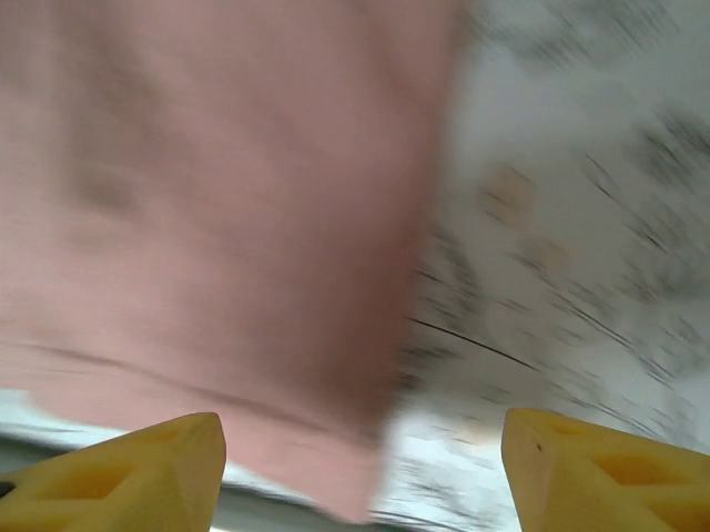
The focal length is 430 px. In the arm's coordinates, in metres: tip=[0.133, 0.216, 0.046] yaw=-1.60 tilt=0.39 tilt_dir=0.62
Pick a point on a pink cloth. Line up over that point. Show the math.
Pink cloth: pixel (217, 163)
Spot straight below the gripper: (389, 375)
Gap right in the picture ~ -0.051 m
Gap up in the picture ~ 0.062 m
Picture right, in the arm's axes = (cos(yaw), sin(yaw)) = (cos(-1.60), sin(-1.60)) = (-0.029, -1.000)
Picture up, in the arm's axes = (-sin(yaw), cos(yaw)) = (1.000, -0.029)
Move = gap right * picture right + gap up * picture up = -0.051 * (-0.029, -1.000) + 0.062 * (1.000, -0.029) = (0.063, 0.049) m
New position = tip + move = (0.133, 0.216) + (0.063, 0.049) = (0.196, 0.265) m
Distance to move = sqrt(0.063**2 + 0.049**2) = 0.080 m
Lined up to begin with (within 0.02 m)? 0.080 >= 0.02, so no
